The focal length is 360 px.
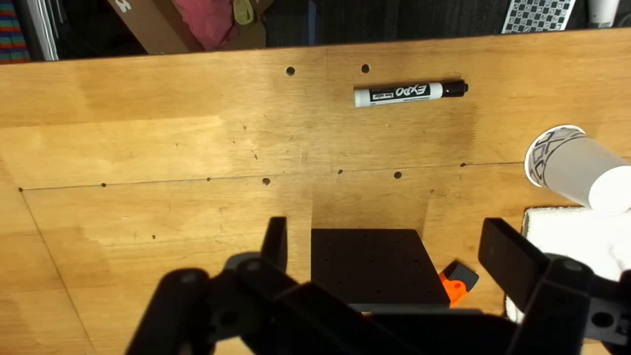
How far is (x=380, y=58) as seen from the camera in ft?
1.26

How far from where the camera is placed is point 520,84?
395 mm

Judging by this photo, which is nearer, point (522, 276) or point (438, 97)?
point (522, 276)

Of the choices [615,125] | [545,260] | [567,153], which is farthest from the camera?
[615,125]

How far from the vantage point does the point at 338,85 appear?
0.40 meters

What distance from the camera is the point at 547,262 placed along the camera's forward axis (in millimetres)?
122

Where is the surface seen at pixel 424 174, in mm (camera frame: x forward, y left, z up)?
(437, -130, 6)

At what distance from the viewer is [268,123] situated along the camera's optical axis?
41.3cm

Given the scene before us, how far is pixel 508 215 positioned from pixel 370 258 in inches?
7.60

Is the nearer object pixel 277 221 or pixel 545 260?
pixel 545 260

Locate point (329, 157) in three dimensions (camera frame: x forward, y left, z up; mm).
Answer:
(429, -14, 26)

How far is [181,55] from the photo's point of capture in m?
0.38

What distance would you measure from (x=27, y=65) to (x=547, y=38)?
1.814 feet

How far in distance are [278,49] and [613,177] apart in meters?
0.34

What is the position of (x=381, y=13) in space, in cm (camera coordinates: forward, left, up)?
(113.1, -20.3, 52.0)

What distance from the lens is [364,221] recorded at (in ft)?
1.52

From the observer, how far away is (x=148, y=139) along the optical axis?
1.382 feet

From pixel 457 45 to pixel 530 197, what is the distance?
21.3 cm

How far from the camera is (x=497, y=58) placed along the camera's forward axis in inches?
15.15

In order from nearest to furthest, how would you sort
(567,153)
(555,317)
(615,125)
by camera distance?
(555,317), (567,153), (615,125)

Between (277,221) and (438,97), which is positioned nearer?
(277,221)

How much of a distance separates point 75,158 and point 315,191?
28.9 cm

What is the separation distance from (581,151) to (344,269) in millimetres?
270
